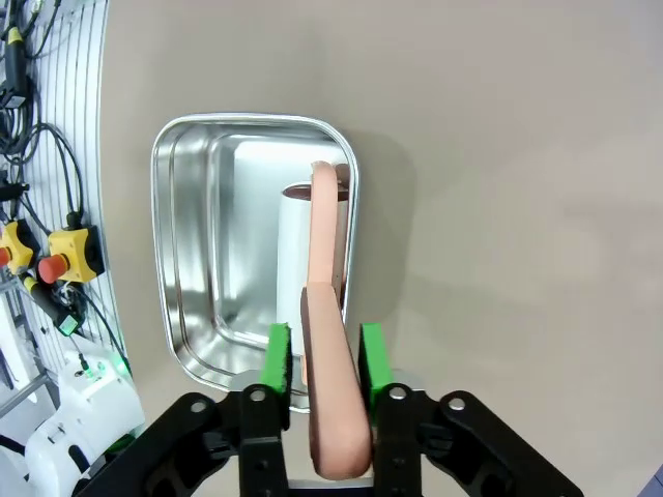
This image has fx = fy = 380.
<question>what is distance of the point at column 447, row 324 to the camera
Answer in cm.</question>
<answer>It's 24.9 cm away.</answer>
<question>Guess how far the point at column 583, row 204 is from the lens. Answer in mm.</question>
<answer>Somewhere near 199 mm.</answer>
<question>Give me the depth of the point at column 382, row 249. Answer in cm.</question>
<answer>I'd estimate 24.4 cm.</answer>
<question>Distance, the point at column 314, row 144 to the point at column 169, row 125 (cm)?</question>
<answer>Best guess: 9.1 cm.</answer>
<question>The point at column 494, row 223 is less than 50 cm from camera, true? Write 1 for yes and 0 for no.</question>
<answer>1</answer>
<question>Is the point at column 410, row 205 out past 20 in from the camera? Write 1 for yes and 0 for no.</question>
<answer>0</answer>
